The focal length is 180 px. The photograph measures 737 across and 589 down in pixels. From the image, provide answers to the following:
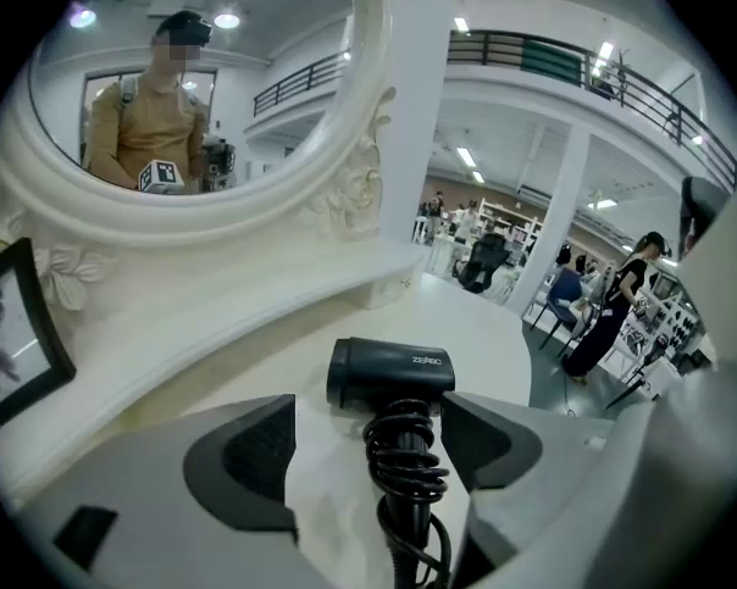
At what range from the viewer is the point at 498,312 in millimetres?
423

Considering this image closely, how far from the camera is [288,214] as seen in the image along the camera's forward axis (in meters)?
0.252

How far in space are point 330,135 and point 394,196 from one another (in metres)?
0.266

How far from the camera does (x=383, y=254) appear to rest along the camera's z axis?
0.362 meters

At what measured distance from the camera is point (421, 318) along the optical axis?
1.164 ft

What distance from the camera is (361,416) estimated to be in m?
0.181

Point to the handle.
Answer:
(406, 488)

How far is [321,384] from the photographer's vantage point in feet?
0.683

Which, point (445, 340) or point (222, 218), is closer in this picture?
point (222, 218)

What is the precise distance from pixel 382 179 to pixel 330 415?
460 mm

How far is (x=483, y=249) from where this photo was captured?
208.2cm

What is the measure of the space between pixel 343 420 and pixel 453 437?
0.481 feet

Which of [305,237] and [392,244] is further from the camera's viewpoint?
[392,244]

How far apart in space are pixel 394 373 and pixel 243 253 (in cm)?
24.2

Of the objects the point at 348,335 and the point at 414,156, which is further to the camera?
the point at 414,156

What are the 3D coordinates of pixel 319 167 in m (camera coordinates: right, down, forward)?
(-0.079, -0.202, 0.257)

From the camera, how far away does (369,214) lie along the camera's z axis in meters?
0.387

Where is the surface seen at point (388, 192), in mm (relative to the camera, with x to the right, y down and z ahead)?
(51, -265, 440)
